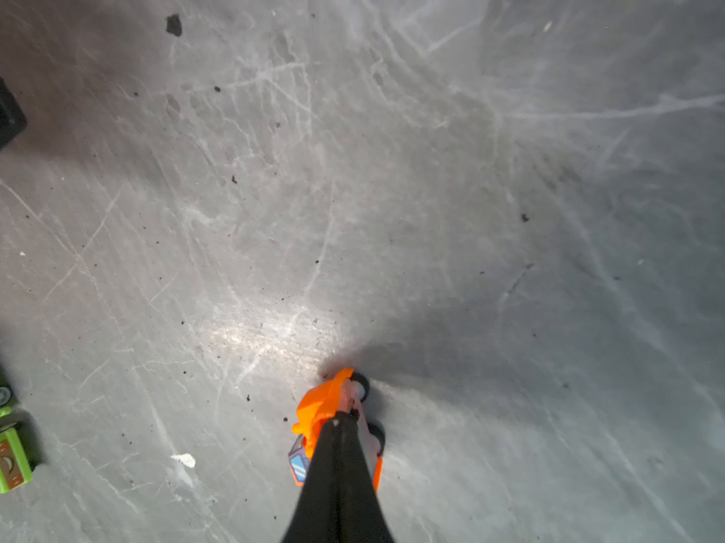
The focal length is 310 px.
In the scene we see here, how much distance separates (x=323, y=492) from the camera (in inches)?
2.64

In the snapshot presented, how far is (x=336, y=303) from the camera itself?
124mm

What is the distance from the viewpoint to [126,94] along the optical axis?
11.9 centimetres

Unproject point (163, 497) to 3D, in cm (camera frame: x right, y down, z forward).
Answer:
(-10.5, 11.1, 15.5)

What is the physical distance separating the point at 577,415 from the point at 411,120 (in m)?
0.118

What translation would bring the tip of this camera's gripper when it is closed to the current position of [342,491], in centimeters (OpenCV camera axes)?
(0.5, -0.3, -2.8)

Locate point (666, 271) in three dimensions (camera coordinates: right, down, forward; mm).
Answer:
(99, 0, 108)

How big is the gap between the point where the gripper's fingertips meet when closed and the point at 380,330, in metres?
0.042

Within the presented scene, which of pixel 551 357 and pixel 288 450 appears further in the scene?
pixel 288 450

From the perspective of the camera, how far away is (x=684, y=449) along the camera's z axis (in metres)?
0.118

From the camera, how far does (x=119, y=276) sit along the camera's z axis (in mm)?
135

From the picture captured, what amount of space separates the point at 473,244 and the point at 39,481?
0.871ft

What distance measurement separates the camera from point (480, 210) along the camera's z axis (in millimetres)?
111

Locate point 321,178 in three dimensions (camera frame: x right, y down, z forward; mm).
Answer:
(-16, -34, 116)

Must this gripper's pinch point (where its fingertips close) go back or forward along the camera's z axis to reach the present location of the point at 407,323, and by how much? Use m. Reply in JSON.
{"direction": "forward", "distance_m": 0.027}

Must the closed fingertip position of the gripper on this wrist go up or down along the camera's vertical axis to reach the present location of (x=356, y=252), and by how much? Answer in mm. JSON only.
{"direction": "up", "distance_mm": 55}

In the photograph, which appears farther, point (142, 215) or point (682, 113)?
point (142, 215)

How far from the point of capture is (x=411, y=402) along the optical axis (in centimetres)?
12.8

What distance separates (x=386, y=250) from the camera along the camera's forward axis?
118mm

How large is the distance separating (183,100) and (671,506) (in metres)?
0.234

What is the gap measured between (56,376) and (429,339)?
0.633 ft

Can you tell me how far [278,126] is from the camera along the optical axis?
0.374 ft

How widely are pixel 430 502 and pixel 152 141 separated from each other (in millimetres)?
186

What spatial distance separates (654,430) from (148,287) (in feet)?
0.680

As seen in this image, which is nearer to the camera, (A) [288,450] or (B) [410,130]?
(B) [410,130]
